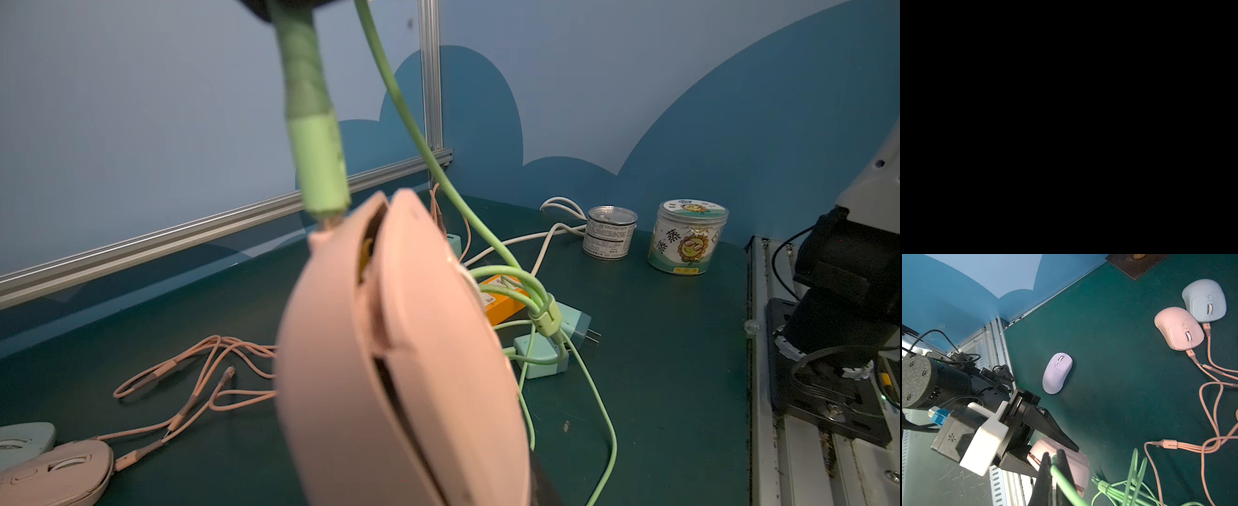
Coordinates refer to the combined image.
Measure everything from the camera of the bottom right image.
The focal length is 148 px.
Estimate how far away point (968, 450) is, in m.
0.112
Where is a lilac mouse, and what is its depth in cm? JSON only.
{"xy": [1057, 373], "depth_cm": 38.7}
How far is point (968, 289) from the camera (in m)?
0.482
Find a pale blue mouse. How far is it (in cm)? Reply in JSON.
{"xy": [1205, 301], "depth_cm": 32.0}
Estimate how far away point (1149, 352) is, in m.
0.353
